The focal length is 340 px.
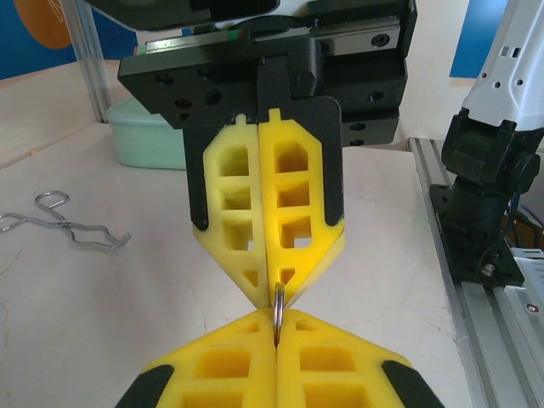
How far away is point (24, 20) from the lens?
630mm

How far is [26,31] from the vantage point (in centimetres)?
63.6

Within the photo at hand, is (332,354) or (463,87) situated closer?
(332,354)

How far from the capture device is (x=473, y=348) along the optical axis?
0.947ft

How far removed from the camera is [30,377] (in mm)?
268

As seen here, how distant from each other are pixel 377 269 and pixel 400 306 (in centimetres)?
5.2

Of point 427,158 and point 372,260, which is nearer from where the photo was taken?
point 372,260

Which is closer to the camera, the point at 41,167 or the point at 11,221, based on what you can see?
the point at 11,221

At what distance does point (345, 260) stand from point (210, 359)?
32.8cm

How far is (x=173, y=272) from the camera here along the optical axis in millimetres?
368

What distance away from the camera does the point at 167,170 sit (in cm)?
57.2

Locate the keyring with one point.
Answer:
(277, 310)

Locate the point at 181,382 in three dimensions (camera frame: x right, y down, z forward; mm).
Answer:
(-17, 32, 60)

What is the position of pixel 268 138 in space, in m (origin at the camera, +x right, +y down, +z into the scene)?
(-0.001, -0.020, 0.102)

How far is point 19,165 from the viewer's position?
0.59m

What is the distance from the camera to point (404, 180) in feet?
1.77

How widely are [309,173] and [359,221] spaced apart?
1.189 ft

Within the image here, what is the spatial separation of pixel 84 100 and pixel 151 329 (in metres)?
0.68
